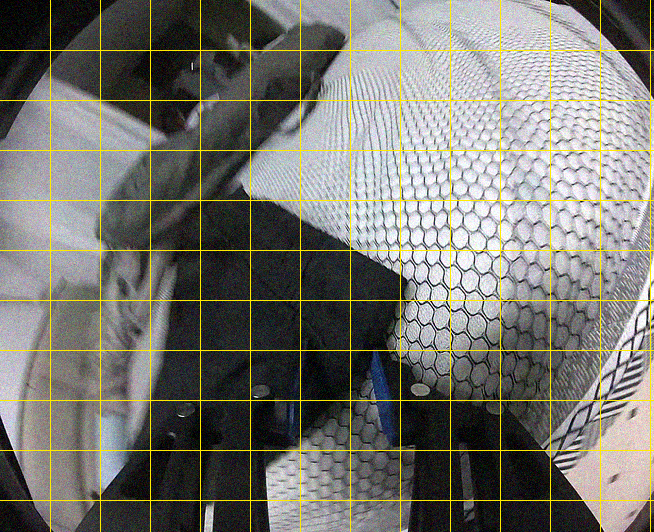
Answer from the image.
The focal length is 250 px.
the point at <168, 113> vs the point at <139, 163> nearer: The point at <139, 163>.
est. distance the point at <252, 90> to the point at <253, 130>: 9.6 centimetres.
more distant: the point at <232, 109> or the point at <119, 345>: The point at <119, 345>.
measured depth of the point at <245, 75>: 40.3 centimetres.
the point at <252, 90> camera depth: 40.3 centimetres.
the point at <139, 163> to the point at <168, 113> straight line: 291.7 centimetres.
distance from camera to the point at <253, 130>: 43.9 centimetres.
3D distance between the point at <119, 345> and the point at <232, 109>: 97.4 centimetres.
